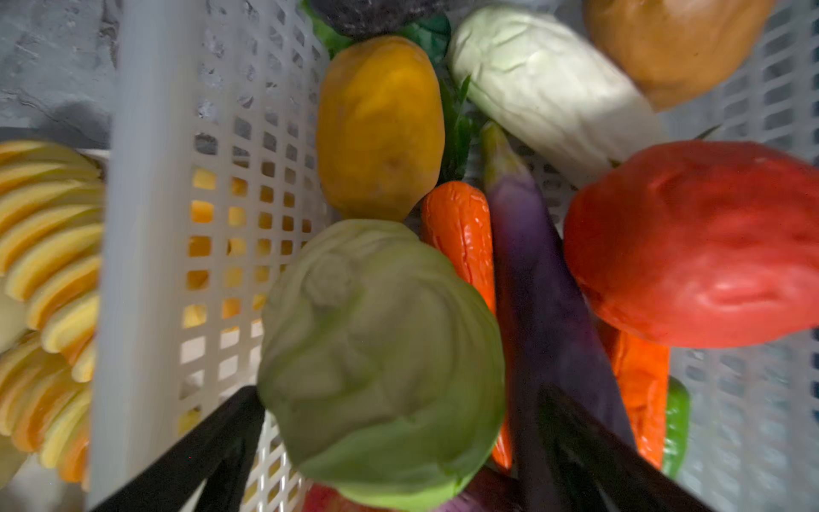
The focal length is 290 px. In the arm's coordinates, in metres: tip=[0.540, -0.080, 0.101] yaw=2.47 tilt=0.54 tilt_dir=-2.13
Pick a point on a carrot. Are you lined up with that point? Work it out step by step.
Carrot: at (461, 231)
Where the gripper would land: (400, 405)
Gap right in the image ≈ 0.027 m
Gap up in the image ≈ 0.059 m
Image right, in the arm's axes = (cos(yaw), sin(yaw)) = (cos(2.47), sin(2.47)) = (-0.783, 0.622)
Image up, in the arm's axes = (-sin(yaw), cos(yaw)) = (-0.622, -0.783)
Move = gap right × image right + gap up × image up = 0.027 × (-0.783, 0.622) + 0.059 × (-0.622, -0.783) = (-0.058, -0.029) m
Goal = tip + move = (0.540, -0.080) + (-0.058, -0.029) = (0.482, -0.109) m
Distance to move = √((-0.058)² + (-0.029)²) = 0.065 m
Lined up (within 0.02 m)? 0.065 ≥ 0.02, so no
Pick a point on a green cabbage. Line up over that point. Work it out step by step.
Green cabbage: at (381, 350)
Where the gripper would land: (400, 405)
Gap right in the image ≈ -0.004 m
Gap up in the image ≈ 0.023 m
Image right, in the arm's axes = (cos(yaw), sin(yaw)) = (cos(2.47), sin(2.47)) = (-0.783, 0.622)
Image up, in the arm's axes = (-sin(yaw), cos(yaw)) = (-0.622, -0.783)
Move = gap right × image right + gap up × image up = -0.004 × (-0.783, 0.622) + 0.023 × (-0.622, -0.783) = (-0.011, -0.020) m
Goal = tip + move = (0.540, -0.080) + (-0.011, -0.020) = (0.529, -0.100) m
Distance to move = √((-0.011)² + (-0.020)²) = 0.023 m
Lined up before moving (within 0.02 m)? 0.023 ≥ 0.02, so no
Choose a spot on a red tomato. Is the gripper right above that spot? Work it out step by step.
Red tomato: at (700, 248)
Where the gripper would land: (400, 405)
Gap right in the image ≈ 0.092 m
Gap up in the image ≈ 0.047 m
Image right, in the arm's axes = (cos(yaw), sin(yaw)) = (cos(2.47), sin(2.47)) = (-0.783, 0.622)
Image up, in the arm's axes = (-sin(yaw), cos(yaw)) = (-0.622, -0.783)
Move = gap right × image right + gap up × image up = 0.092 × (-0.783, 0.622) + 0.047 × (-0.622, -0.783) = (-0.101, 0.020) m
Goal = tip + move = (0.540, -0.080) + (-0.101, 0.020) = (0.439, -0.060) m
Distance to move = √((-0.101)² + 0.020²) = 0.103 m
Lined up (within 0.02 m)? 0.103 ≥ 0.02, so no
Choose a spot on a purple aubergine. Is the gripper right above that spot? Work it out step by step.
Purple aubergine: at (544, 284)
Where the gripper would land: (400, 405)
Gap right in the image ≈ 0.063 m
Gap up in the image ≈ 0.035 m
Image right, in the arm's axes = (cos(yaw), sin(yaw)) = (cos(2.47), sin(2.47)) = (-0.783, 0.622)
Image up, in the arm's axes = (-sin(yaw), cos(yaw)) = (-0.622, -0.783)
Move = gap right × image right + gap up × image up = 0.063 × (-0.783, 0.622) + 0.035 × (-0.622, -0.783) = (-0.071, 0.012) m
Goal = tip + move = (0.540, -0.080) + (-0.071, 0.012) = (0.469, -0.068) m
Distance to move = √((-0.071)² + 0.012²) = 0.072 m
Lined up (within 0.02 m)? 0.072 ≥ 0.02, so no
